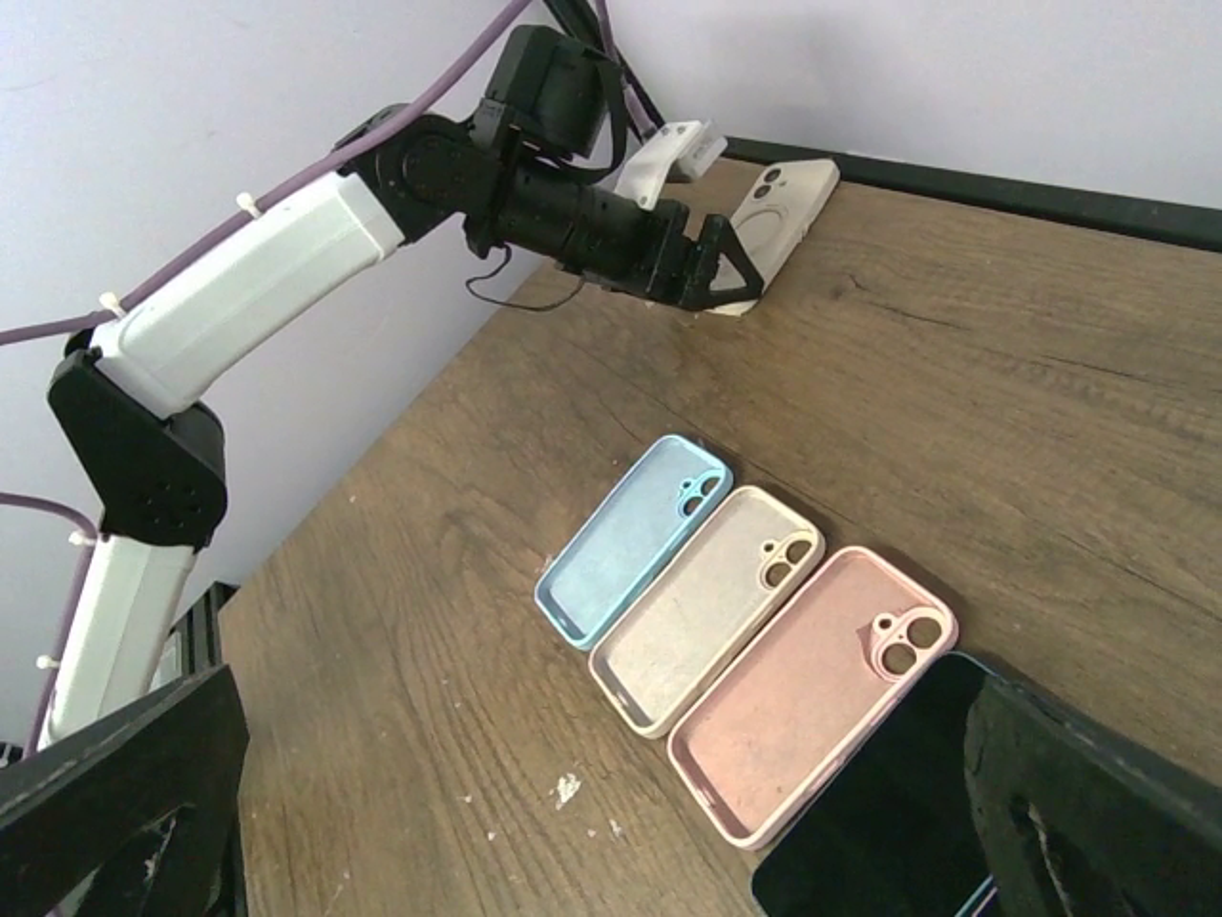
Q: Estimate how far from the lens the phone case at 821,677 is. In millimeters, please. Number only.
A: 370
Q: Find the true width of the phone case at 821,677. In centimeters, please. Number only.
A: 7.4
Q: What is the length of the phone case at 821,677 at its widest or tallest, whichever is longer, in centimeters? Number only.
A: 15.2
